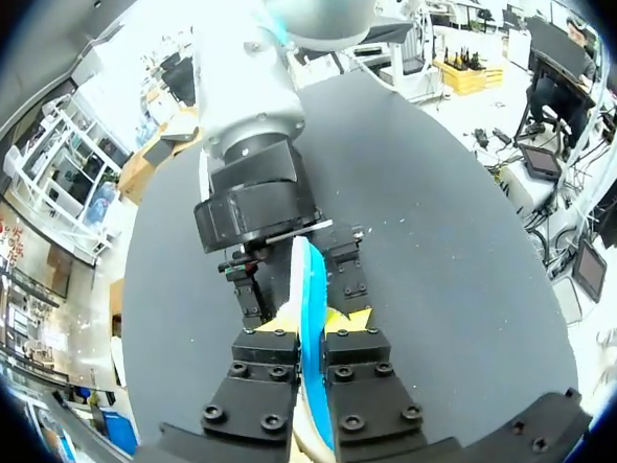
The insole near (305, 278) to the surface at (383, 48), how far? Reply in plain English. distance from the insole near (305, 278) to the surface at (383, 48) is roughly 92.6 inches
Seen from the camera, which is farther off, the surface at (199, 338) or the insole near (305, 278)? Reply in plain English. As for the surface at (199, 338) and the insole near (305, 278), the farther away is the surface at (199, 338).
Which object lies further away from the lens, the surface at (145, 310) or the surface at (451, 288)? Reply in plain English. Given the surface at (145, 310) and the surface at (451, 288), the farther one from the lens is the surface at (145, 310).
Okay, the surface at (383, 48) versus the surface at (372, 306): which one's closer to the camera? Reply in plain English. Depth-wise, of the surface at (383, 48) and the surface at (372, 306), the nearer is the surface at (372, 306).
